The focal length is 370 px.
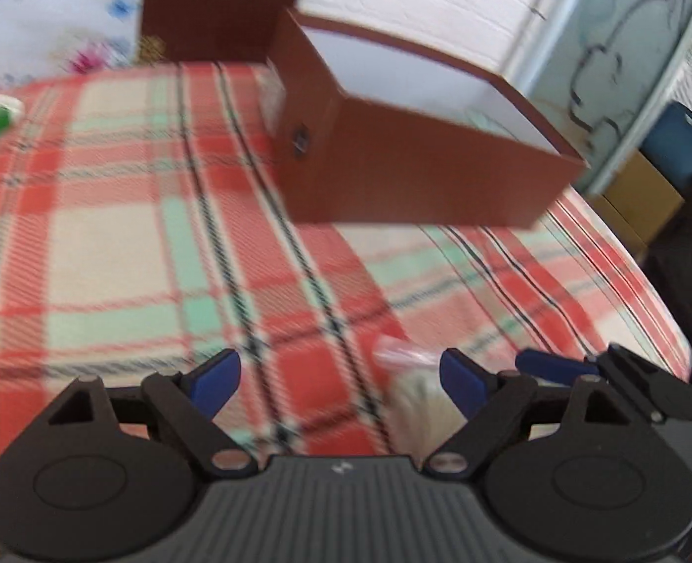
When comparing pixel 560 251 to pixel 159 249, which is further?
pixel 560 251

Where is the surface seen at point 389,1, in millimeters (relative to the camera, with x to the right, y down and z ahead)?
(70, -433, 449)

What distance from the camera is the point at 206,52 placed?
1.262 feet

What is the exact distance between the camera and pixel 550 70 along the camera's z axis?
0.668 metres

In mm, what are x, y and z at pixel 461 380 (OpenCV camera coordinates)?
(38, 33, 116)

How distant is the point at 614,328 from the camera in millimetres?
302

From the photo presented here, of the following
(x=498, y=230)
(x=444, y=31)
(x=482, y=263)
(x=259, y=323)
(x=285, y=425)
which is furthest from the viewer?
(x=444, y=31)

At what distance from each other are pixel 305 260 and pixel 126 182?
0.480 ft

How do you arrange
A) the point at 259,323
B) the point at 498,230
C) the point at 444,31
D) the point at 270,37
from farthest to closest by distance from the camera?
the point at 444,31 > the point at 270,37 > the point at 498,230 > the point at 259,323

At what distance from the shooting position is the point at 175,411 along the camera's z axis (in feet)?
0.243

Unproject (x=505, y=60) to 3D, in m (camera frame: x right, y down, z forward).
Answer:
(0.344, -0.468, 0.631)

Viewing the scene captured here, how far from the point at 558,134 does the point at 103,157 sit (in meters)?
0.440

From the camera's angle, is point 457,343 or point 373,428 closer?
point 373,428

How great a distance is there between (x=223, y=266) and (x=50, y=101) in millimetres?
288

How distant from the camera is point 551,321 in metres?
0.272

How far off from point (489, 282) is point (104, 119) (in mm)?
369

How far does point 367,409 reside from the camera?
18.4 centimetres

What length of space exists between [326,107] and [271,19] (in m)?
0.319

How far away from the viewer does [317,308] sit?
21.6 centimetres

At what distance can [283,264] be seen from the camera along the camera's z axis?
0.751 ft

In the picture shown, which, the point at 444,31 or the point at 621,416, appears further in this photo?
the point at 444,31

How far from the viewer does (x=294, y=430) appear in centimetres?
16.4

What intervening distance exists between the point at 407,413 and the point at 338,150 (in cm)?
15.3
